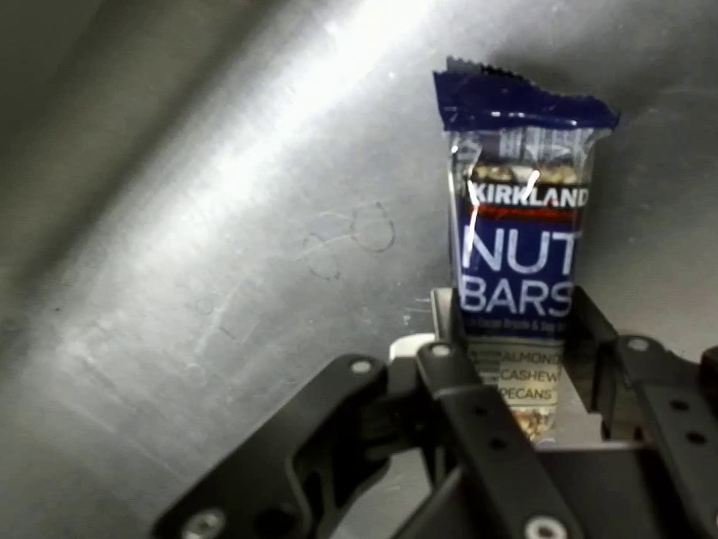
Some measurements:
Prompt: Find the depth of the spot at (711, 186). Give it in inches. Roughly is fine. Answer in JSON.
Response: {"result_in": 6}

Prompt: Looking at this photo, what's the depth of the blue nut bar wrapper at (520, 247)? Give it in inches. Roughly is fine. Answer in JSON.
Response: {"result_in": 5}

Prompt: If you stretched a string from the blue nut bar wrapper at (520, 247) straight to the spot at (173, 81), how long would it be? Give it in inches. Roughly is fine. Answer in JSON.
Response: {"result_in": 5}

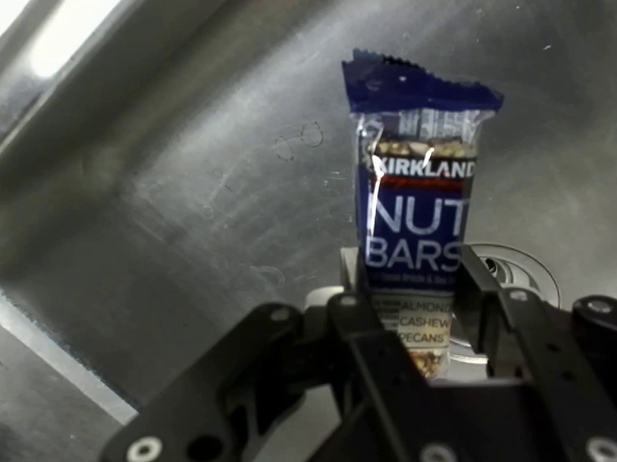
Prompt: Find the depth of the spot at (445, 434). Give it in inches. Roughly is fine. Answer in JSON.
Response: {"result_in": 3}

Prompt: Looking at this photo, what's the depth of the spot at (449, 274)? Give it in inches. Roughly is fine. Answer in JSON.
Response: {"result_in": 6}

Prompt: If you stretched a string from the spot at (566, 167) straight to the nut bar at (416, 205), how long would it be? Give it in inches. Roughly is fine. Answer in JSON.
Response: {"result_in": 8}

